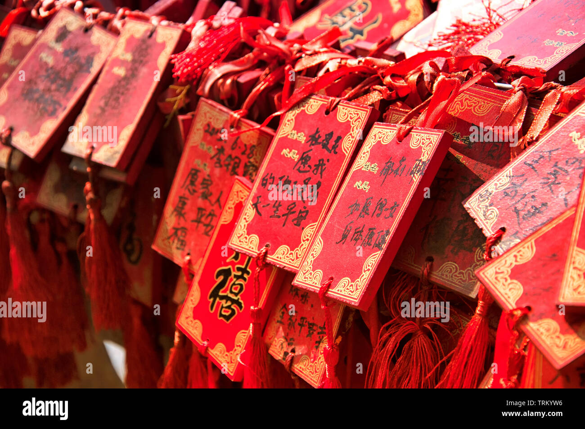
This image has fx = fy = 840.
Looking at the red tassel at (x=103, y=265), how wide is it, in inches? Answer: 0.9 inches
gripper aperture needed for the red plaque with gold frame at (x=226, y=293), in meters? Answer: 0.048 meters
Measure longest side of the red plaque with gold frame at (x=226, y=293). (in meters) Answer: 0.108 meters
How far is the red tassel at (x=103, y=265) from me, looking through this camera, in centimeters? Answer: 55.0 centimeters
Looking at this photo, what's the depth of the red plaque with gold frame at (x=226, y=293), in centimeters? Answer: 47.6 centimeters
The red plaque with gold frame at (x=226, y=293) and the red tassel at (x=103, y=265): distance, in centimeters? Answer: 11.5 centimeters
